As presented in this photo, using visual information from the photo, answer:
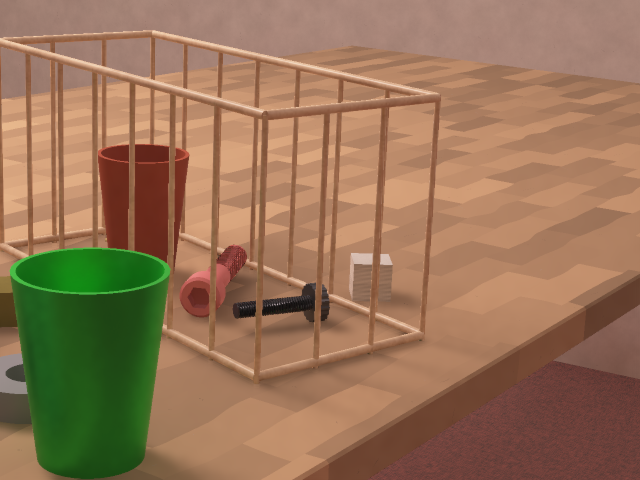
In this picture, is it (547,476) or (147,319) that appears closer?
(147,319)

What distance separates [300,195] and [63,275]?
2.037 feet

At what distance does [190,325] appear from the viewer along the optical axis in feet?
3.177

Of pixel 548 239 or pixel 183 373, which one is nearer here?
pixel 183 373

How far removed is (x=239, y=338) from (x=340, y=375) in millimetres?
95

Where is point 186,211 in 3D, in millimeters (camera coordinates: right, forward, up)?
(-128, 1280, 27)

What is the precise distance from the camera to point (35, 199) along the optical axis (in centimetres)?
129.8

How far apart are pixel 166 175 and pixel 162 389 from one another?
0.772 ft

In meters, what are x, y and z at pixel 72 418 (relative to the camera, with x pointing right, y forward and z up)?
(-0.131, 0.710, -0.095)

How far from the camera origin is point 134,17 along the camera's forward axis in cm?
373.3

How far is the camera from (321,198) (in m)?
0.865

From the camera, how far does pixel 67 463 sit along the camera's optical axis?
0.721m

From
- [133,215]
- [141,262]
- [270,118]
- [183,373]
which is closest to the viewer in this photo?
[141,262]

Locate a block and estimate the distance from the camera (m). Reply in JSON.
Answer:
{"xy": [363, 277], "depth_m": 1.034}

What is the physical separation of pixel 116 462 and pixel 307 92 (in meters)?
1.297

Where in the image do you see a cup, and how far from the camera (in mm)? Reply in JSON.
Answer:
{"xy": [145, 196], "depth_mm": 1034}

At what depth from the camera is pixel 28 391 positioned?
0.725 metres

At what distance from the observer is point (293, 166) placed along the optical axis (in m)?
1.043

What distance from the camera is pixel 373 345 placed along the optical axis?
0.926m
